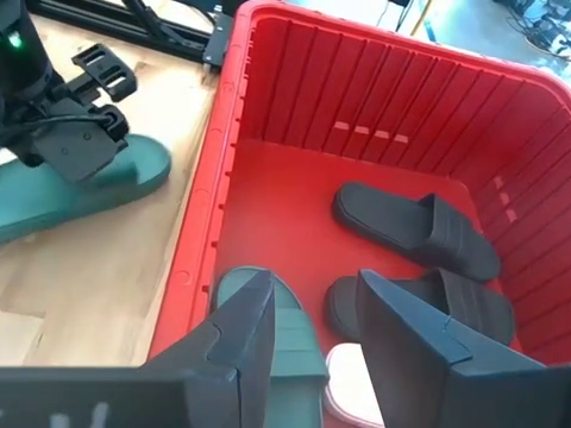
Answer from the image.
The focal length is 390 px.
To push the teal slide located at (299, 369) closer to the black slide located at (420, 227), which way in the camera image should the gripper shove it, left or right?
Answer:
right
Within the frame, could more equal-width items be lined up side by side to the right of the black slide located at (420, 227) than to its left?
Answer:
no
